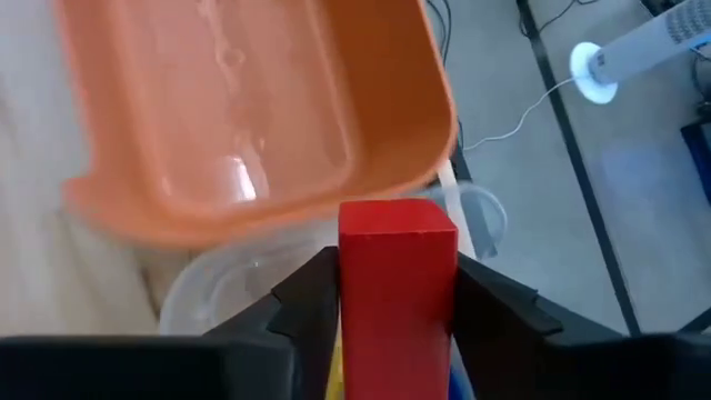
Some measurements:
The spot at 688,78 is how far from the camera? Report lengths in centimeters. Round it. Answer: 188
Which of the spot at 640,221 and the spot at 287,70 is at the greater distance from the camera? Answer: spot at 640,221
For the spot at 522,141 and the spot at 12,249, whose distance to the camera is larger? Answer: spot at 522,141
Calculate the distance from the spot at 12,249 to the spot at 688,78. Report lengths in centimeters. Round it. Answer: 263
